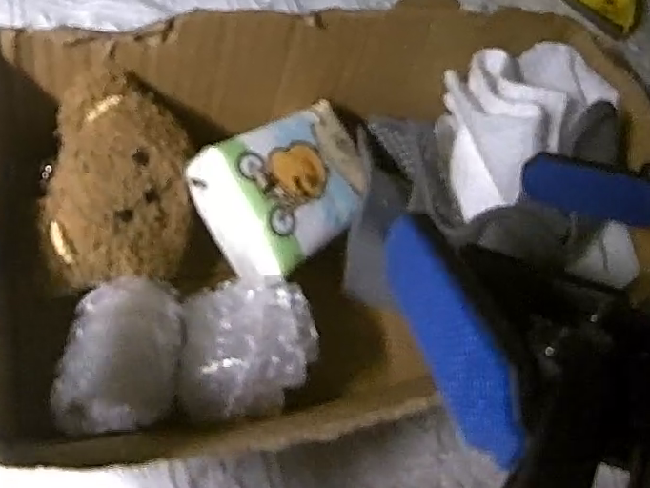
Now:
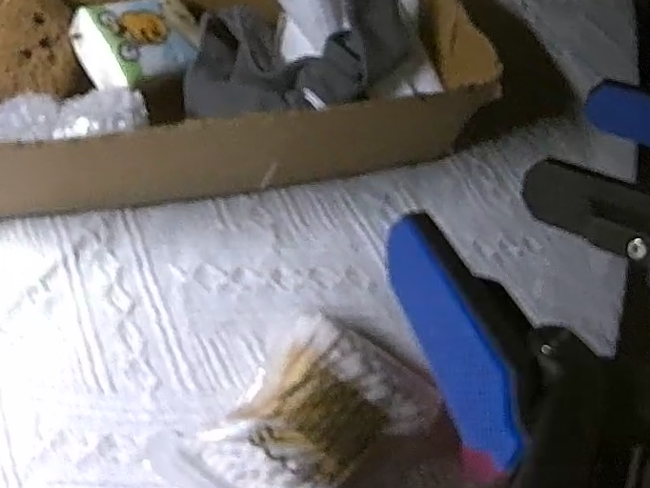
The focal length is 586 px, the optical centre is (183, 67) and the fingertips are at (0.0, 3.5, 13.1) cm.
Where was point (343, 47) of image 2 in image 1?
[555, 203]
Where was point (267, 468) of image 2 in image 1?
out of view
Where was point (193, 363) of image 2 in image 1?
out of view
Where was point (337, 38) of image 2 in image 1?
[543, 188]
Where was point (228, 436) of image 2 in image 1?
out of view
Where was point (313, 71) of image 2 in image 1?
[509, 226]
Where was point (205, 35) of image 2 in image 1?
[372, 173]
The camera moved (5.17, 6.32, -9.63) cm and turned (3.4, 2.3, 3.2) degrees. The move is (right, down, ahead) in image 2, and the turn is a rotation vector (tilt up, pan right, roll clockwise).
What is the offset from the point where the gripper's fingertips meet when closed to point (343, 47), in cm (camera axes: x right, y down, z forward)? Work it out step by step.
Same point in image 1: (555, 203)
Lens distortion: too large to triangulate
Depth: about 27.9 cm
Right of the camera: about 7.8 cm
Down from the camera: about -1.0 cm
From the fingertips = (right, down, depth) - fingertips = (7.8, -1.0, 27.9) - (0.0, 3.5, 13.1) = (7.8, -4.5, 14.8) cm
Would closing now pinch that exact spot? no
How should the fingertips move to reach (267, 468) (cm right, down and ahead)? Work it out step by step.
Same point in image 1: out of view, so can't triangulate
Depth: about 16.1 cm
Right of the camera: about 2.8 cm
Down from the camera: about 13.5 cm
From the fingertips = (right, down, depth) - fingertips = (2.8, 13.5, 16.1) - (0.0, 3.5, 13.1) = (2.8, 10.0, 3.0) cm
Would closing now pinch that exact spot? no
